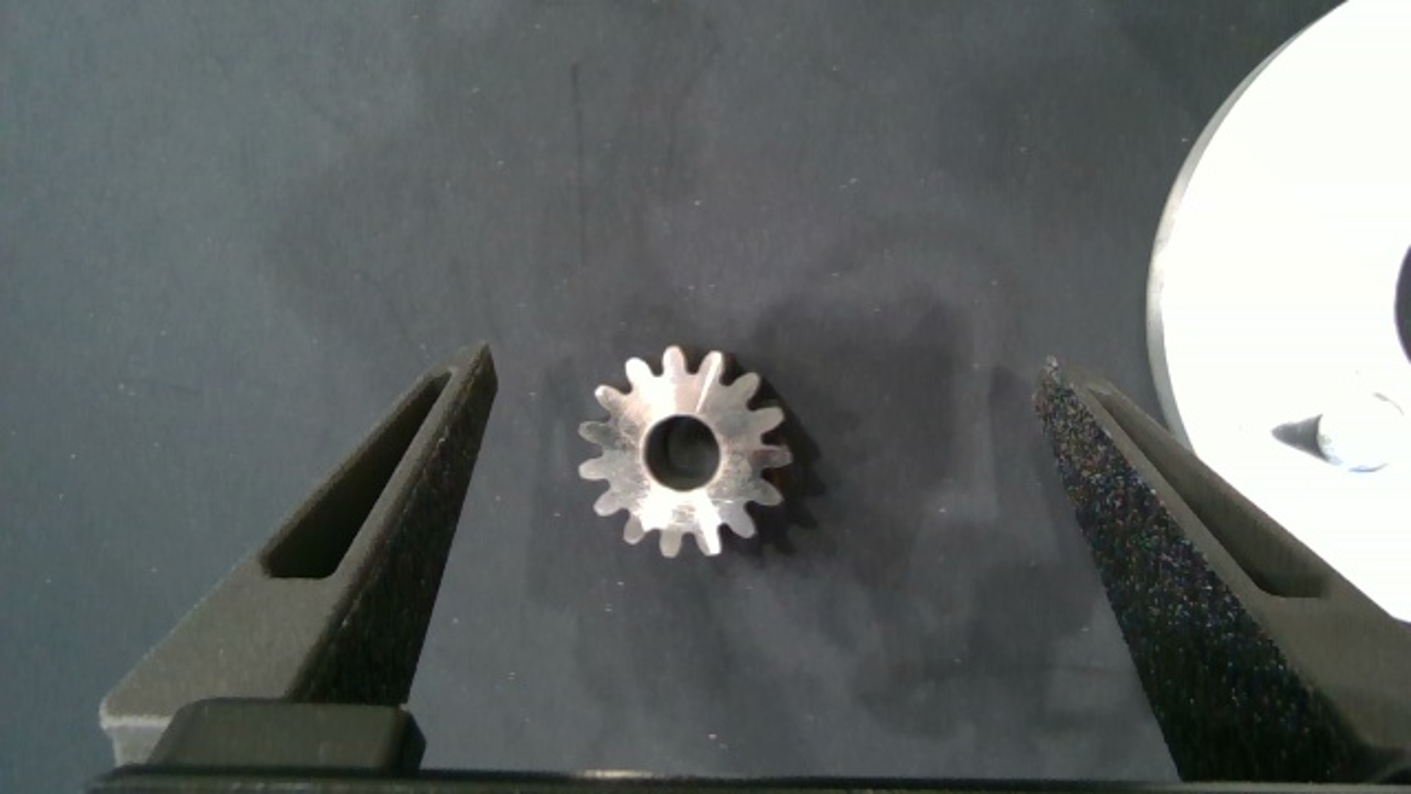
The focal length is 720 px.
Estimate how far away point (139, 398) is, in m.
0.179
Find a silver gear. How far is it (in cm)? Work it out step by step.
Pixel: (684, 393)
Opposite edges: (602, 452), (788, 452)
Span in pixels = 788 − 602 = 186 px
Physical span ≈ 3.8 cm
Depth = focal length × physical span ÷ span in pixels = 720 × 3.8 ÷ 186 = 14.7 cm
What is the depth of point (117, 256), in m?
0.177
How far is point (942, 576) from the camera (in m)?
0.163
